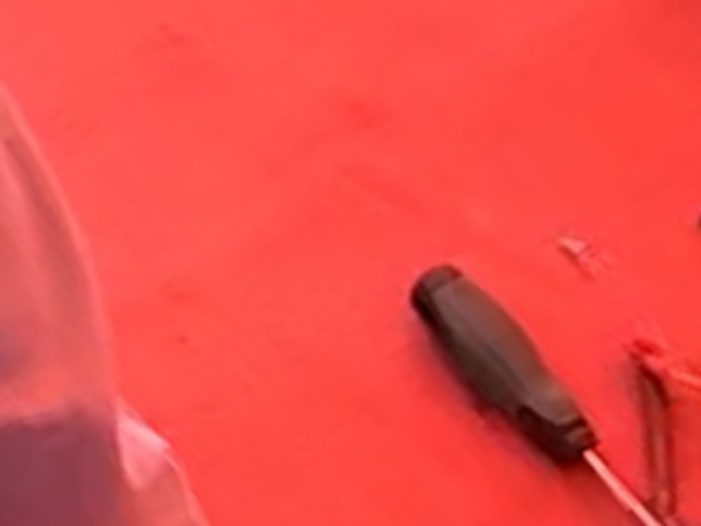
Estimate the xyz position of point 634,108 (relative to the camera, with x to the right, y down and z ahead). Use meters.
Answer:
(0.140, -0.076, 0.929)

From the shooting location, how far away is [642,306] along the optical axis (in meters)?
0.862

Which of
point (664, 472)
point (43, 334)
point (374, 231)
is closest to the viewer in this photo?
point (43, 334)

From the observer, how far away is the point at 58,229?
585 mm

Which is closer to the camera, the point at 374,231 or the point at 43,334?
the point at 43,334

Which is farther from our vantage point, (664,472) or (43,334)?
(664,472)

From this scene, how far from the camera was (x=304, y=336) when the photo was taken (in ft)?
2.836

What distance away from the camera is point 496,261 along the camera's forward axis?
34.57 inches

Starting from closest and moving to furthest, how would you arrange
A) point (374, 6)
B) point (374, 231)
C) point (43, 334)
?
point (43, 334), point (374, 231), point (374, 6)

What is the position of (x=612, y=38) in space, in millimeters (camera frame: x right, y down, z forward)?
(133, -115, 961)

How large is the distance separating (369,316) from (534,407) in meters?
0.089

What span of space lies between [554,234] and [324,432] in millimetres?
147

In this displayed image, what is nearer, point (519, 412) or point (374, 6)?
point (519, 412)

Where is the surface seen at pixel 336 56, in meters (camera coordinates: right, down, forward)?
(-0.007, -0.109, 0.972)

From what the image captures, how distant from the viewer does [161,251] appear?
0.906 meters

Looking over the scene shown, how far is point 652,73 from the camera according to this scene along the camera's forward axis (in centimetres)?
94.2

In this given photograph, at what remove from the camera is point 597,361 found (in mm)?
839

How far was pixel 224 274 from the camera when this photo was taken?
890 millimetres

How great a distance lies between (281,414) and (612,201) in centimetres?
19.0

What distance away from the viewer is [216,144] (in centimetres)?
93.9

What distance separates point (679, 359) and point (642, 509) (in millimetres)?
77

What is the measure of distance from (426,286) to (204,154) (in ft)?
0.504

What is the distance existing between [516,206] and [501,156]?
0.110ft
